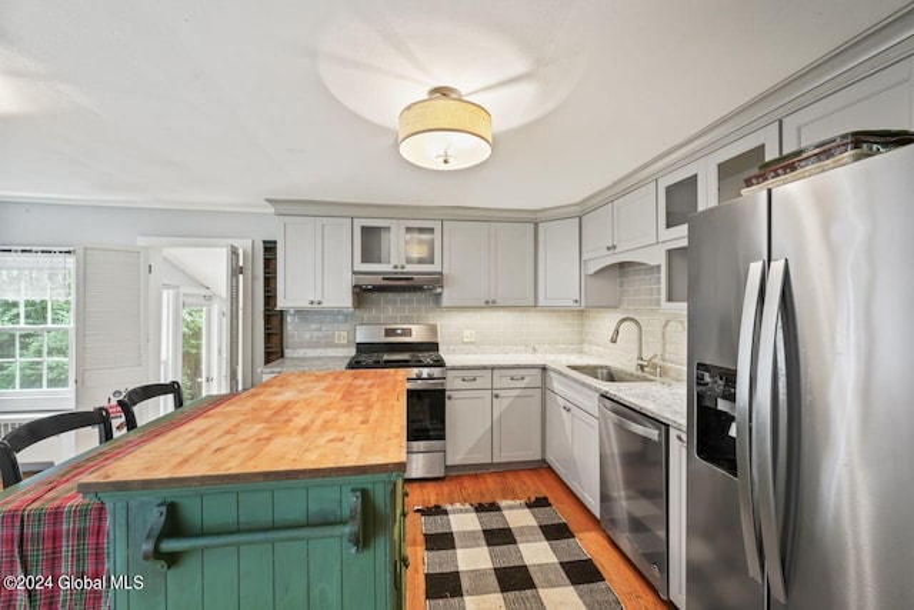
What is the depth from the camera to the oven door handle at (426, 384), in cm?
304.5
